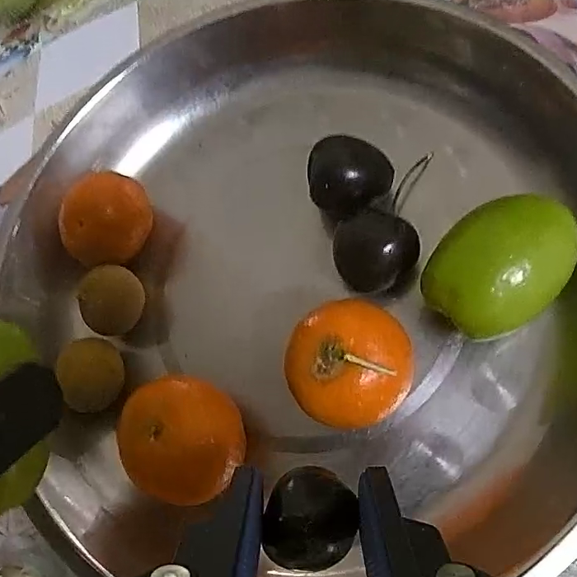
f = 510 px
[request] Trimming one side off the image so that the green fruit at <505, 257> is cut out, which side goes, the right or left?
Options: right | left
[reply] right
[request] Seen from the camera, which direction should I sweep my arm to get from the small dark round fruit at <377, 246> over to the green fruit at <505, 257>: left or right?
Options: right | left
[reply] right
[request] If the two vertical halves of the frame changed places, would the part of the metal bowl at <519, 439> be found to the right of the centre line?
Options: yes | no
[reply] no
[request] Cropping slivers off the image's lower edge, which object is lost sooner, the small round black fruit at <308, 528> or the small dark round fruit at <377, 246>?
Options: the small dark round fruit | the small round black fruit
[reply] the small round black fruit
